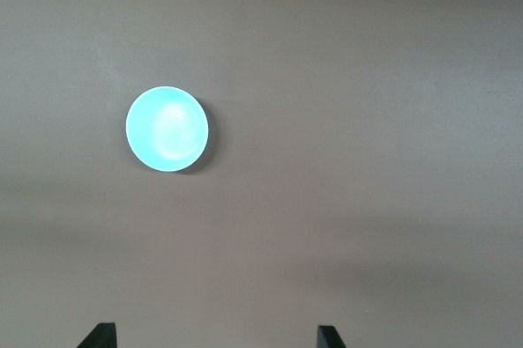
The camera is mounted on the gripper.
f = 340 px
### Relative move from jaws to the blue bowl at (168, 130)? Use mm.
left: 102, up: 137, forward: 383

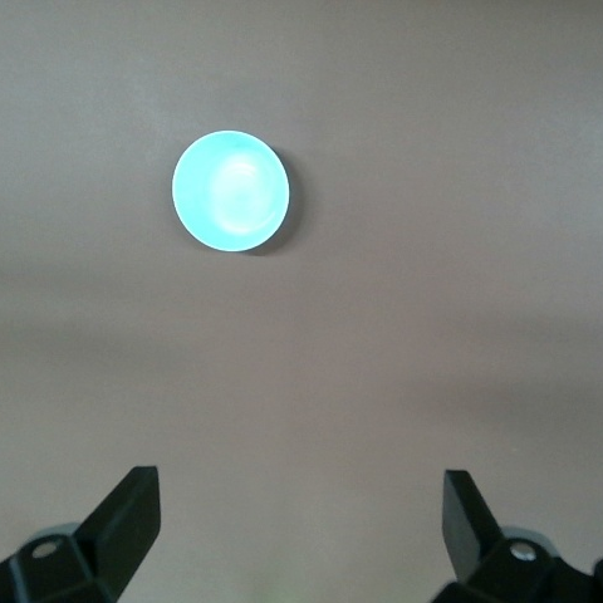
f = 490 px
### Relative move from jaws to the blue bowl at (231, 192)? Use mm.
left: 102, up: 137, forward: 385

